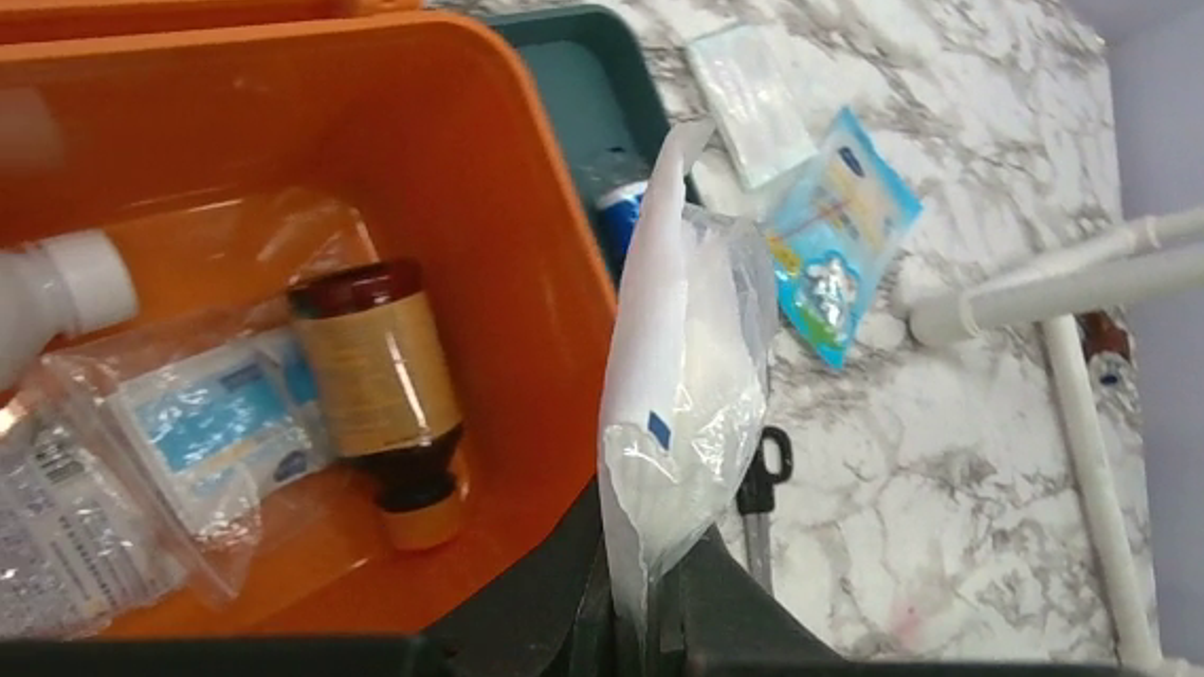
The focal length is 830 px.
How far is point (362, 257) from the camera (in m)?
0.32
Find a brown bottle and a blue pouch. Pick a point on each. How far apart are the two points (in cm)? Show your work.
Brown bottle: at (365, 320), depth ~ 26.5 cm
Blue pouch: at (838, 225), depth ~ 51.4 cm
Gap across the image ~ 21.7 cm
Depth gap = 51.4 - 26.5 = 24.9 cm
Straight-line distance = sqrt(gap across the image**2 + depth gap**2) = sqrt(21.7**2 + 24.9**2) = 33.0 cm
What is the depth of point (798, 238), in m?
0.49
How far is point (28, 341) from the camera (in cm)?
23.0
